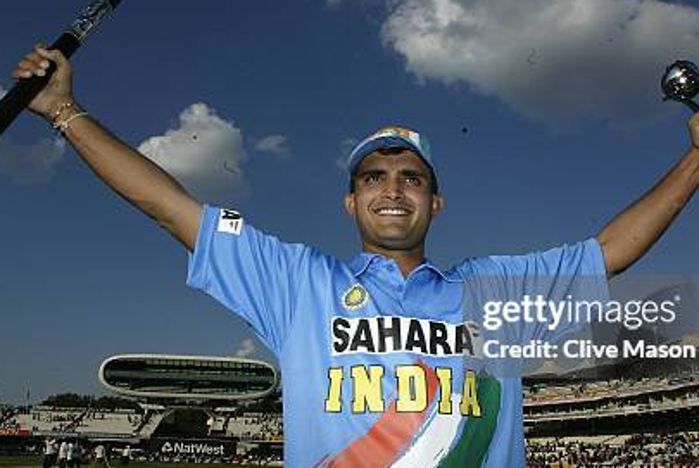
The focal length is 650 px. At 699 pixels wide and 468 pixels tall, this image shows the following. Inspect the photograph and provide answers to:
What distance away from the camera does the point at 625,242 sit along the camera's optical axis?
349cm

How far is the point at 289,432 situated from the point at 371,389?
0.41 meters

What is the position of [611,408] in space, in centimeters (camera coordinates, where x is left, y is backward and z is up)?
(-2850, -7103, -1891)

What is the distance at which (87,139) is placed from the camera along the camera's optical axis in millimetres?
3185

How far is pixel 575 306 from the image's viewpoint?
3466 millimetres

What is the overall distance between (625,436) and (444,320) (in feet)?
251

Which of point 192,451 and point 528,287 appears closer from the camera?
point 528,287

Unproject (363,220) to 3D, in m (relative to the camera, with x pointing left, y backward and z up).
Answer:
(-0.07, -3.31, 0.07)

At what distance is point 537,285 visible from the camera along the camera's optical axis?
340 centimetres

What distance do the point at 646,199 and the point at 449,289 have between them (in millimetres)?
1279

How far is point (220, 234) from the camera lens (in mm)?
3205

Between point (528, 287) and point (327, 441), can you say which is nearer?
point (327, 441)

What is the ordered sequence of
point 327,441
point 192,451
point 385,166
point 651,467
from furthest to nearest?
point 192,451, point 651,467, point 385,166, point 327,441

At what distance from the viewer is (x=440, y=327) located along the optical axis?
3.04 meters

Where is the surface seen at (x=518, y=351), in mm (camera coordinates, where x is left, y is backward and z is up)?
(-826, -3191, -571)

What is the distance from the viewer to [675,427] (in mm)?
66734

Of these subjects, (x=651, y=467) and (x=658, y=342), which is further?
(x=651, y=467)

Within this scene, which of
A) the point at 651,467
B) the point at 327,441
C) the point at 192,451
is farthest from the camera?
the point at 192,451

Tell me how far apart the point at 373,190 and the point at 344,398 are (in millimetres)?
1055

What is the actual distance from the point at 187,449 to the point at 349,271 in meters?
78.7

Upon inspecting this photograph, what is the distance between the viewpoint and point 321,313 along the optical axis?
3075 millimetres

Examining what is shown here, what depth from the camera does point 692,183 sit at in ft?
11.6

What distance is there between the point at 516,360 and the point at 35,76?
264 centimetres
